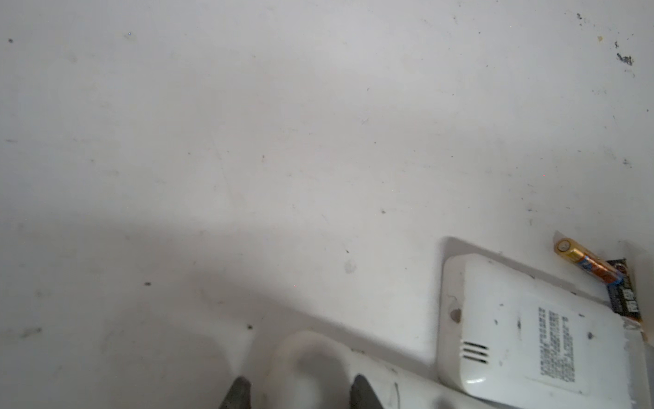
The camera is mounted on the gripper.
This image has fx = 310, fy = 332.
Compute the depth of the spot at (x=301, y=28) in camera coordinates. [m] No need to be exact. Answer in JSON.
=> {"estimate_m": 0.15}
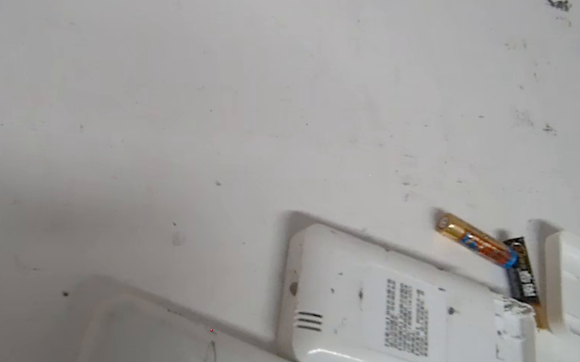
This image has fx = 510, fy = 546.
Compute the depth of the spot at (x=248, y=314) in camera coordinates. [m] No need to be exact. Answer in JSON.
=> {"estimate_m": 0.19}
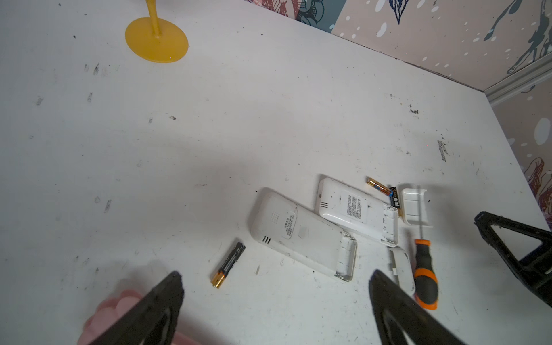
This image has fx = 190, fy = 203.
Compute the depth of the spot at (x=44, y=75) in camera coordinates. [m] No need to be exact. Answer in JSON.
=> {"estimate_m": 0.21}
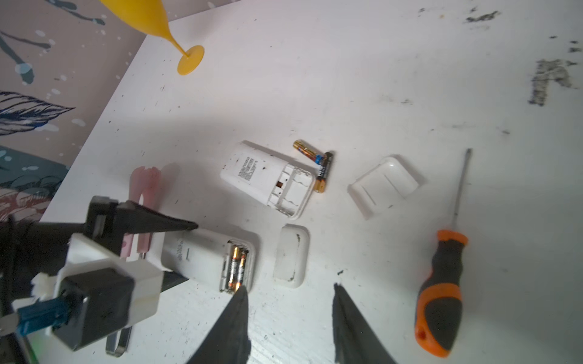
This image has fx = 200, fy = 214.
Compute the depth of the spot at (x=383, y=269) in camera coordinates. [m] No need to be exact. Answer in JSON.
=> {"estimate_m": 0.18}
